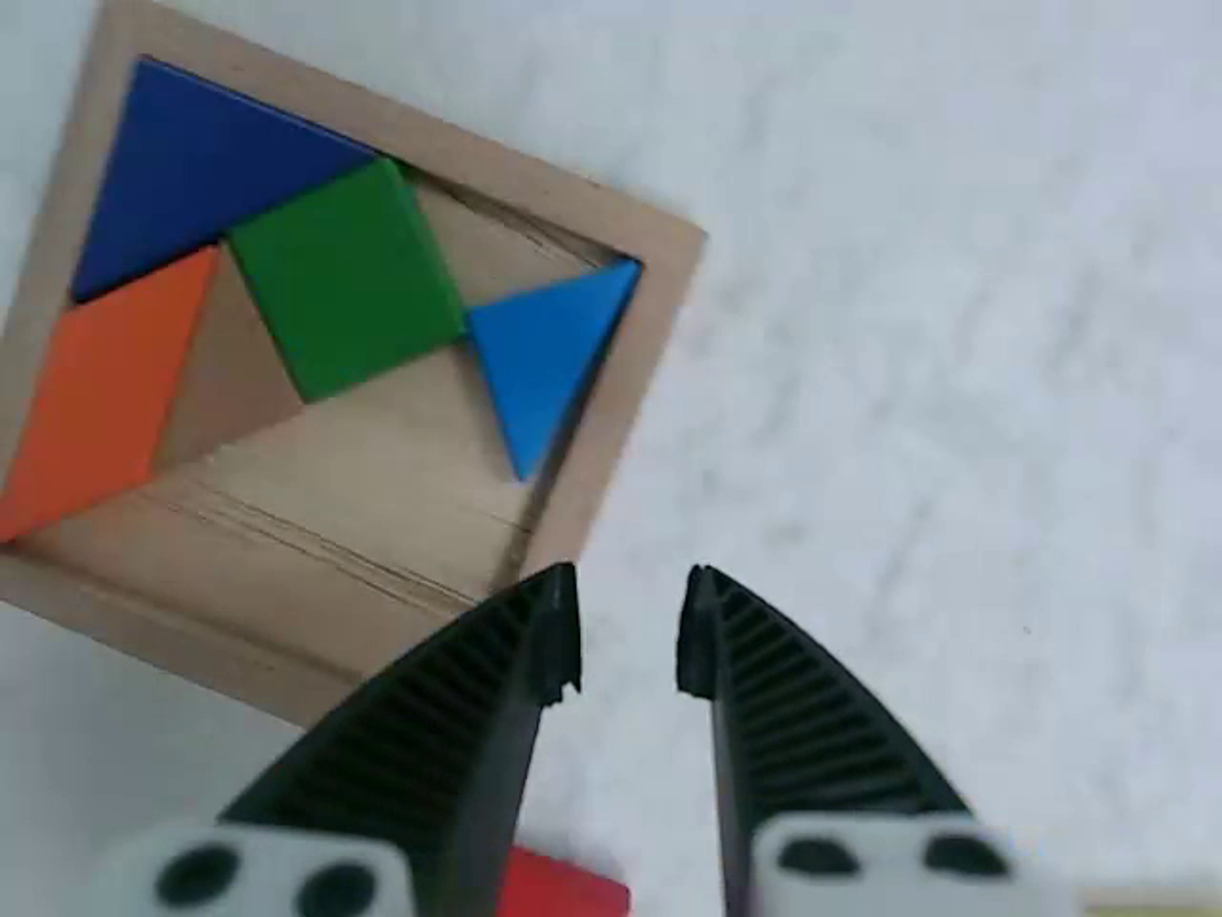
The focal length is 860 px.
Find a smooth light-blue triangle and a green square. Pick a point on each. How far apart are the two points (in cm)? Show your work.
Smooth light-blue triangle: pixel (541, 339), depth ≈ 16.6 cm
Green square: pixel (350, 281), depth ≈ 16.2 cm
Offset in the image plane ≈ 3.7 cm
Depth offset = 16.6 - 16.2 = 0.4 cm
Total distance = √(offset in the image plane² + depth offset²) = √(3.7² + 0.4²) = 3.7 cm
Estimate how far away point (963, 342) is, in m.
0.168
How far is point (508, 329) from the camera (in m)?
0.165
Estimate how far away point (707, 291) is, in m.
0.168
